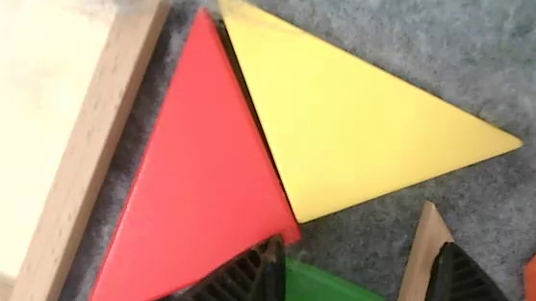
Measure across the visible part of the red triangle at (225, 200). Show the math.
True span: about 4.7 cm
Edges: (138, 167), (299, 228)
Span in the image = sqrt((299 - 138)^2 + (228 - 167)^2) = 172 px
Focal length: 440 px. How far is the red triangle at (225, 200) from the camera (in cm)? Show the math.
Depth = focal length * true span / span in the image = 440 * 4.7 / 172 = 12.0 cm
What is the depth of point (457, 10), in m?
0.130
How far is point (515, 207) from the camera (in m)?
0.138
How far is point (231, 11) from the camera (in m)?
0.120
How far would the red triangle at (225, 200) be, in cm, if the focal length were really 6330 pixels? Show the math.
Depth = focal length * true span / span in the image = 6330 * 4.7 / 172 = 173.0 cm
